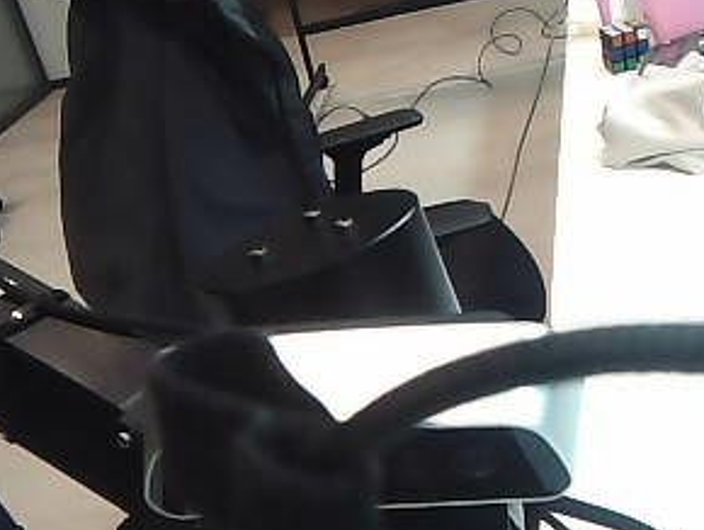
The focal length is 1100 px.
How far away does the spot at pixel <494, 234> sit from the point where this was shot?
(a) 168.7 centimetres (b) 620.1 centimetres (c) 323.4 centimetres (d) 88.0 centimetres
(a) 168.7 centimetres
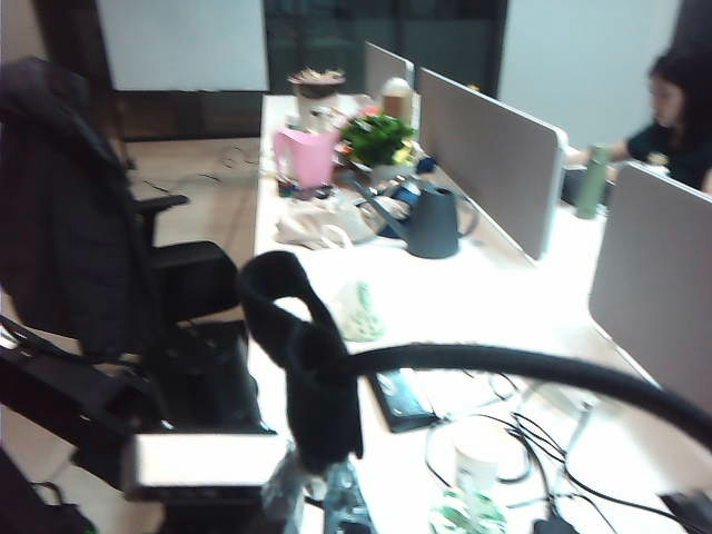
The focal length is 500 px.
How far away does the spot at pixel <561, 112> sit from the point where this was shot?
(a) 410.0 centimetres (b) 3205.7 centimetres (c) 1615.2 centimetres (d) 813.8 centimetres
(a) 410.0 centimetres
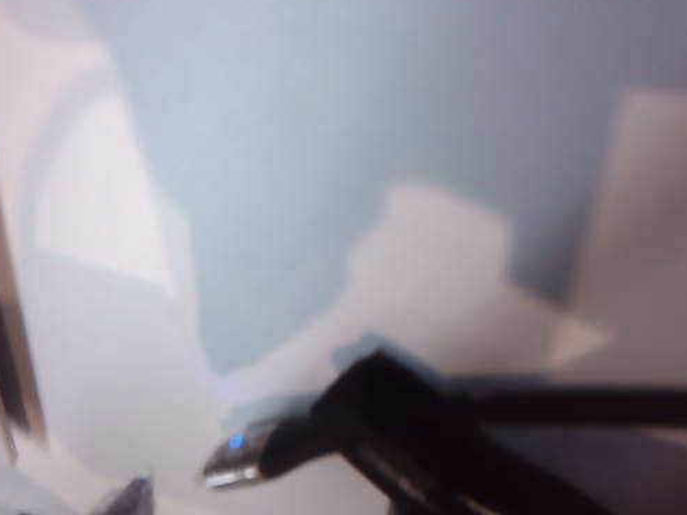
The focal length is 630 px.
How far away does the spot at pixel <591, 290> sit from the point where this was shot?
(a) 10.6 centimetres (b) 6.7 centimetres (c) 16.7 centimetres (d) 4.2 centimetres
(b) 6.7 centimetres
